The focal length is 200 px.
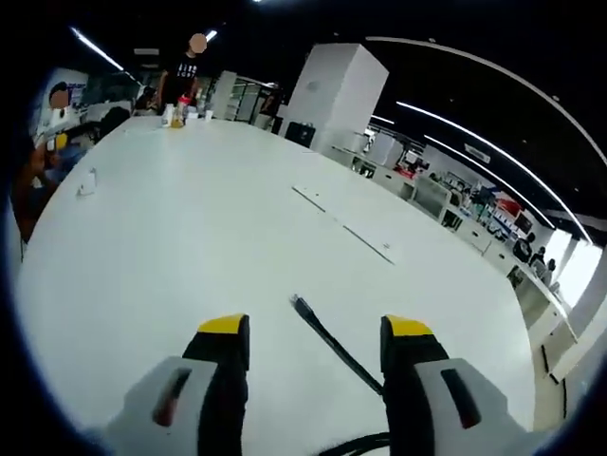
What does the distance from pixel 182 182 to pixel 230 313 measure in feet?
0.967

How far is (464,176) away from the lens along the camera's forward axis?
13.591 ft

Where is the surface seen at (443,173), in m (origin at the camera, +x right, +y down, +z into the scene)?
(3.545, -1.627, 4.528)

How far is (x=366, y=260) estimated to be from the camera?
305mm

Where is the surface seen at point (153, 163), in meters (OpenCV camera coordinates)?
(-0.389, -0.165, 0.344)

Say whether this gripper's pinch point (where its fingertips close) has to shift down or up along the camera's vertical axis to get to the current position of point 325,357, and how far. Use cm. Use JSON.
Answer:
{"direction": "down", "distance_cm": 5.1}

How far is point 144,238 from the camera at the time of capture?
0.570 ft

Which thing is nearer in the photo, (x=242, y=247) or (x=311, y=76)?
(x=242, y=247)

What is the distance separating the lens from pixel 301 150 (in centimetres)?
110.8

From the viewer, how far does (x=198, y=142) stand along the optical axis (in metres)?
0.619

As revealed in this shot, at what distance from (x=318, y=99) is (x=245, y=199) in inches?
124.19

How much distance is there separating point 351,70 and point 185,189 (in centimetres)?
322.7

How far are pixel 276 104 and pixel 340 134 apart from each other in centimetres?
156.1

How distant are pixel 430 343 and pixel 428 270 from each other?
1.084ft

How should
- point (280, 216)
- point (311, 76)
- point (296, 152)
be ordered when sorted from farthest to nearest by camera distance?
point (311, 76) → point (296, 152) → point (280, 216)

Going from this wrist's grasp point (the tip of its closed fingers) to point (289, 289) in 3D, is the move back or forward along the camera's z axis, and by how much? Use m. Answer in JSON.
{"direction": "forward", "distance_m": 0.077}

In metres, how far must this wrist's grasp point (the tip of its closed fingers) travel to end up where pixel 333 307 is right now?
0.078

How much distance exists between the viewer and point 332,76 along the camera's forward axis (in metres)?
2.455

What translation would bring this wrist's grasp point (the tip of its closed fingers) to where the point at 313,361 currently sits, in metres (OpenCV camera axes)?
(-0.012, 0.051, 0.013)

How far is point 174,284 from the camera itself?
0.150 metres

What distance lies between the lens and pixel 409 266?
338mm

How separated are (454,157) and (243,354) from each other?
6.037m

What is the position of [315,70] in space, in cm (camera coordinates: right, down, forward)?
(1.1, -278.3, 262.3)

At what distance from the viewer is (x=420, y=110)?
393.1 cm

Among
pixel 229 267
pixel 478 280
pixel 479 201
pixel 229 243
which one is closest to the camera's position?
pixel 229 267

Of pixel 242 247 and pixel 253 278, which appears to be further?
pixel 242 247

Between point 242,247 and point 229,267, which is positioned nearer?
point 229,267
